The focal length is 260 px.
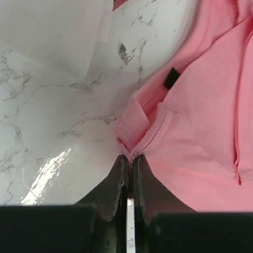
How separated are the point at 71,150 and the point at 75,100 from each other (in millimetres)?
36

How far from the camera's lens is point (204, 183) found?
0.772ft

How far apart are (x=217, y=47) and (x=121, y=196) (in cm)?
16.7

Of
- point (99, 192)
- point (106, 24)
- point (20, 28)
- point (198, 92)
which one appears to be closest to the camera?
point (99, 192)

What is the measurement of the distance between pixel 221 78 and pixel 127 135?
0.10m

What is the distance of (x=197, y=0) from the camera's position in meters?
0.20

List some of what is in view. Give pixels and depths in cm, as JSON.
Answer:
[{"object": "pink cloth", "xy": [235, 102], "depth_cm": 22.2}]

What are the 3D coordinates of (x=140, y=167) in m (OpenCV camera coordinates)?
(0.006, 0.019, 0.119)

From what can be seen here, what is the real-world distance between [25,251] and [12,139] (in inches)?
5.84

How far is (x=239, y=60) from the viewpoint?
0.706 ft

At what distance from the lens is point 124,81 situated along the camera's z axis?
0.19 meters

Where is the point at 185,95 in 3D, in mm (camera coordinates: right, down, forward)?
(48, -25, 205)

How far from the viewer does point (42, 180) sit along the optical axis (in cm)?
18.1

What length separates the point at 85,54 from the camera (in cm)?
13.6

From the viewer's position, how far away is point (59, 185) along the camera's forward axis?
0.19 metres

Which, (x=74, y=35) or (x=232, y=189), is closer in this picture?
(x=74, y=35)

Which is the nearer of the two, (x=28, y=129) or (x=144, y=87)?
(x=28, y=129)

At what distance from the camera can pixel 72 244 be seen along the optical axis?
1.23 inches
